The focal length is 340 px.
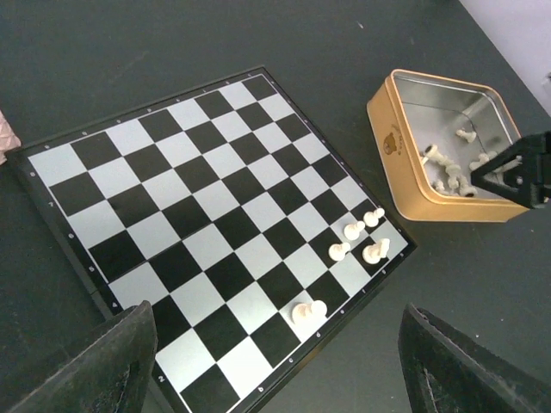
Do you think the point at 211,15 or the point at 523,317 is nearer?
the point at 523,317

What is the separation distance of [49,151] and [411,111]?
0.435 m

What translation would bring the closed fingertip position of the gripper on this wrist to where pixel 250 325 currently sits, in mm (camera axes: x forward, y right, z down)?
(174, -21, 60)

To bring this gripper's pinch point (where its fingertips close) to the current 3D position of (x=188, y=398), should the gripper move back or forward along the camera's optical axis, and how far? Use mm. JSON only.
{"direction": "forward", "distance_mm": 140}

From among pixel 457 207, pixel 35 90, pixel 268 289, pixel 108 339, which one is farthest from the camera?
pixel 457 207

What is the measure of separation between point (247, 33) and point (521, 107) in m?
0.487

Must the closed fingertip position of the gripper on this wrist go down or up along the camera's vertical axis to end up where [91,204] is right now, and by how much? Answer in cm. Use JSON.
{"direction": "up", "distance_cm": 3.7}

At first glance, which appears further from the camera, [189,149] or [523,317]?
[523,317]

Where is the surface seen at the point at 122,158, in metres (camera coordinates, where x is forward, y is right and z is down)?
(0.300, -0.138, -0.045)

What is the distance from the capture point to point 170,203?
295mm

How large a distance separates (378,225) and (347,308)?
98 mm

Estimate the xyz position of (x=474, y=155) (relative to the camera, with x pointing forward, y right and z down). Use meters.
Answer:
(0.472, 0.279, -0.076)

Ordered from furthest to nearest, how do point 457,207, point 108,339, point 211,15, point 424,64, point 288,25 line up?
point 424,64, point 288,25, point 211,15, point 457,207, point 108,339

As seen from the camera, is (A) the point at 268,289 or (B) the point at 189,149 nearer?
(A) the point at 268,289

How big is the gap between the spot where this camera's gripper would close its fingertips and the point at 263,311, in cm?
19.0

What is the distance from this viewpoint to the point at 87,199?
27.5cm

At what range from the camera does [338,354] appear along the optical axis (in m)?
0.296

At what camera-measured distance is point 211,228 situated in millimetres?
296

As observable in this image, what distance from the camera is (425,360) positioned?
7.9 cm

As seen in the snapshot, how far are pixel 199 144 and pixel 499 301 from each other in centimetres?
37.1

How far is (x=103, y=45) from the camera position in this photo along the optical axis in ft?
1.215

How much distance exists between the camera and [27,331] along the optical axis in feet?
0.777

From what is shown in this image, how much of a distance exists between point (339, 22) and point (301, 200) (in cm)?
34.9

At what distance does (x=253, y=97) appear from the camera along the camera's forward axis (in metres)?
0.379

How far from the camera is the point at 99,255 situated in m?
0.260

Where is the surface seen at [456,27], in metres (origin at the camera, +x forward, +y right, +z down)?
(0.639, 0.345, -0.347)

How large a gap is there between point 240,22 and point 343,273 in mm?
360
